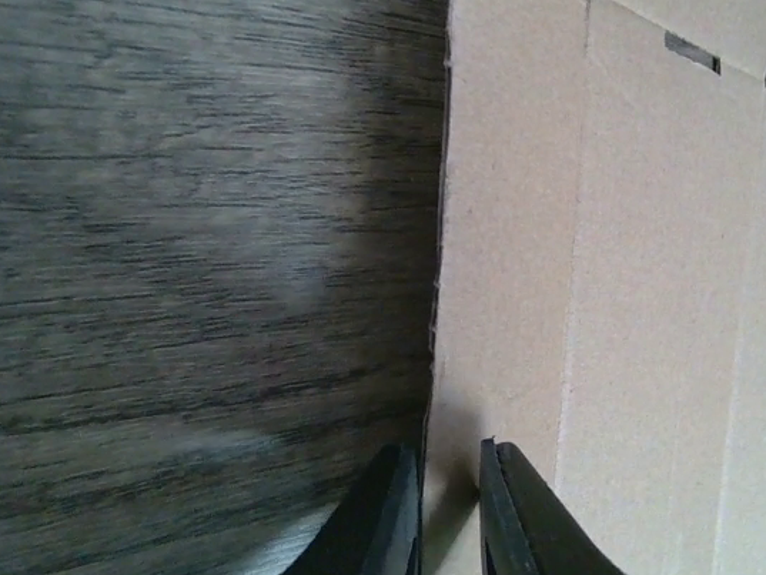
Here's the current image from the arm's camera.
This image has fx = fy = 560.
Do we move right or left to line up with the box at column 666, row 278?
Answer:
Pretty sure it's right.
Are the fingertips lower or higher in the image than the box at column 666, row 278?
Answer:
The fingertips are lower in the image.
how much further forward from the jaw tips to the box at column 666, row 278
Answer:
71 millimeters along the approach axis.
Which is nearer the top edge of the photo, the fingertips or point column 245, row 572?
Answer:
The fingertips are nearer the top of the photo than point column 245, row 572.
